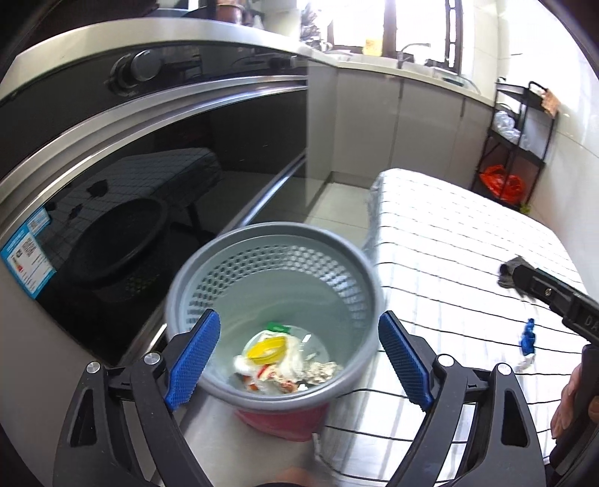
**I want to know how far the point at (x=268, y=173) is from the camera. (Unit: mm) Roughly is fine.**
596 mm

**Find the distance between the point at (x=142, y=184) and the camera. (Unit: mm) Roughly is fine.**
244 mm

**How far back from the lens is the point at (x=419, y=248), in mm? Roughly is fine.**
349 mm

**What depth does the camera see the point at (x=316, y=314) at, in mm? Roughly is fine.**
421 mm

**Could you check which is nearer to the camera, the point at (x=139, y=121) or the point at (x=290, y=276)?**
the point at (x=139, y=121)

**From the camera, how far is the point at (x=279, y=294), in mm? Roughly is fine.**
426 mm

